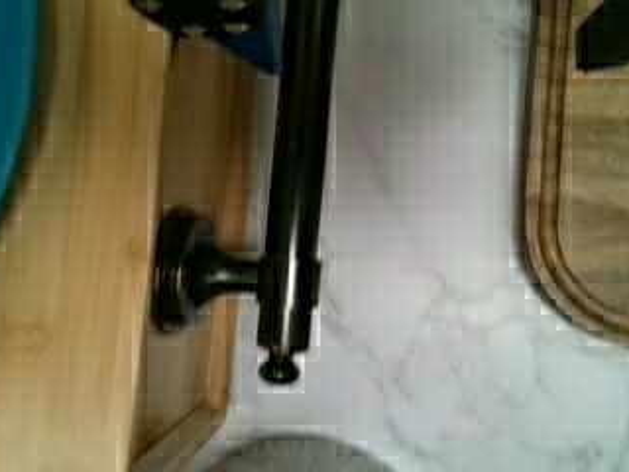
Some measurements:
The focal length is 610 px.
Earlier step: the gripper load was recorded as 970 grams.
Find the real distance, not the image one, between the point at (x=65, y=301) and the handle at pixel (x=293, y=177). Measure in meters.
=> 0.093 m
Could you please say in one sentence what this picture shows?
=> It shows a close view of a dark metal bar handle fixed to a light wooden piece, above a pale marble-patterned surface.
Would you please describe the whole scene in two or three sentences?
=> A dark, shiny metal bar is mounted on the side of a light wooden piece, over a white surface with grey marble-like veins. A brown wooden board with a groove near its rounded edge is on the right, and part of a teal object shows on the left. A grey rounded object is partly visible at the bottom.
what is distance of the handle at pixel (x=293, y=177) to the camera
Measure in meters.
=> 0.234 m
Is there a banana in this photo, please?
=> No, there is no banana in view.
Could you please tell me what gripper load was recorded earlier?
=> The recorded gripper load was 970 grams.
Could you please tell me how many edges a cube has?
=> Twelve edges.
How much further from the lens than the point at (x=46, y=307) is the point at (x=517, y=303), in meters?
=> 0.104 m
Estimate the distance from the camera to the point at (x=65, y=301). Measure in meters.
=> 0.203 m
